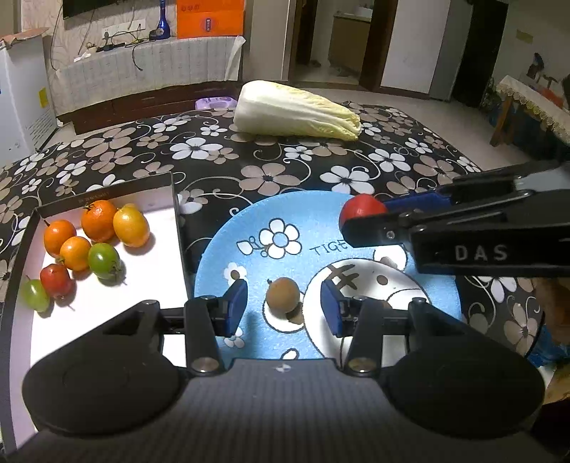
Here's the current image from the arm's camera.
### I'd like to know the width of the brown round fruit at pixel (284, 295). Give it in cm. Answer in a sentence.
To fit around the brown round fruit at pixel (284, 295), the fingers should spread 2.5 cm.

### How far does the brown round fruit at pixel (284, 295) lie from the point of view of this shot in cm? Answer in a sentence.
The distance from the camera to the brown round fruit at pixel (284, 295) is 18.3 cm.

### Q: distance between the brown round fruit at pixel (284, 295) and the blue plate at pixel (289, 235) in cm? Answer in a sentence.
The actual distance between the brown round fruit at pixel (284, 295) and the blue plate at pixel (289, 235) is close to 7.5 cm.

